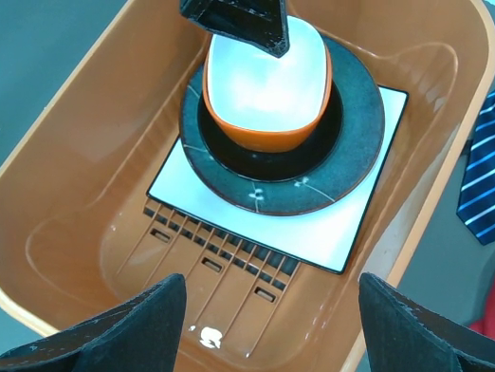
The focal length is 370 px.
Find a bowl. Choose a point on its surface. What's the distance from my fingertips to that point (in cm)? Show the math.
Where the fingertips would meet: at (272, 281), depth ≈ 14.9 cm
Bowl: at (267, 102), depth ≈ 32.6 cm
Forward = object depth - fingertip depth = 32.6 - 14.9 = 17.7 cm
Right of the fingertips ≈ -0.8 cm
Down from the fingertips ≈ -13.3 cm
Straight-line distance = √(forward² + right² + down²) = √(17.7² + (-0.8)² + (-13.3)²) = 22.2 cm
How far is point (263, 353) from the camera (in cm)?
36.8
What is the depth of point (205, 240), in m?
0.391
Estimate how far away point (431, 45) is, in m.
0.341
